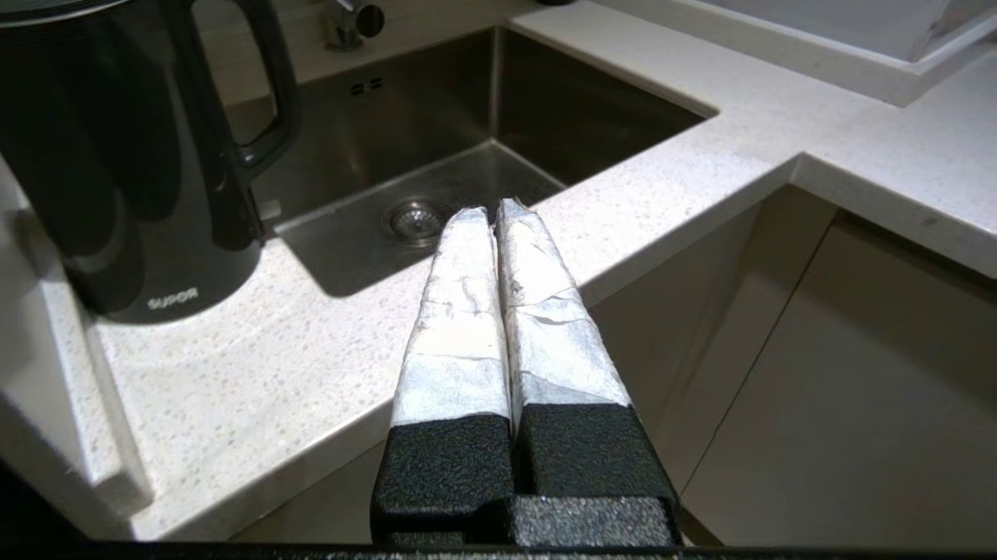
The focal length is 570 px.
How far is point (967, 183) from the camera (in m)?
0.54
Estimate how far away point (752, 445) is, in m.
0.86
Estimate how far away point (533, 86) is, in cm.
90.1
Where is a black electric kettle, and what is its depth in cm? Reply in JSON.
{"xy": [59, 30], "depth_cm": 29.2}
